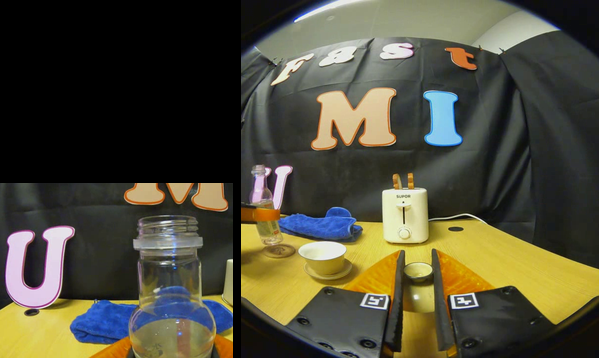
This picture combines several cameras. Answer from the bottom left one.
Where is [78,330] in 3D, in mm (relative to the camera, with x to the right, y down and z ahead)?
(-81, 124, 269)

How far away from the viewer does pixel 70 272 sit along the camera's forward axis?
535mm

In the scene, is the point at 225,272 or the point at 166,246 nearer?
the point at 166,246

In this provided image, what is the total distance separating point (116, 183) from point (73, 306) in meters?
0.47

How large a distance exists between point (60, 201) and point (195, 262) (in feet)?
1.93

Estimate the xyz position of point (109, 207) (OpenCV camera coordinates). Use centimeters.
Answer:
(-3.8, -23.8, 48.2)

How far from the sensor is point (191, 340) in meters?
0.07

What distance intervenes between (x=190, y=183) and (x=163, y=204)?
0.14 meters

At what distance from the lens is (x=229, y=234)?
0.41 metres

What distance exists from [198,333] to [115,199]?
0.51m

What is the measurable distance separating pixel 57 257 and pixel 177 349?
471 mm

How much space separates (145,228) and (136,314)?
0.06m

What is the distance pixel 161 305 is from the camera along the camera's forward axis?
83 mm

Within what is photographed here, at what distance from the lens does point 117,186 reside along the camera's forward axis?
46.2 cm

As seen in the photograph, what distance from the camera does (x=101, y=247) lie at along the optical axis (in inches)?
20.28

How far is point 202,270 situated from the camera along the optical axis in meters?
0.47

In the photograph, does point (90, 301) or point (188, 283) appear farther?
point (90, 301)

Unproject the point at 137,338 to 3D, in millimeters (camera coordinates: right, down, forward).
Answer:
(10, 49, 89)

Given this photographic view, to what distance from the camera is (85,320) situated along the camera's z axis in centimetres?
28.6

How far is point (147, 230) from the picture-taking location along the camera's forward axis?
8.0 cm

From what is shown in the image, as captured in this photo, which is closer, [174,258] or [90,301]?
[174,258]
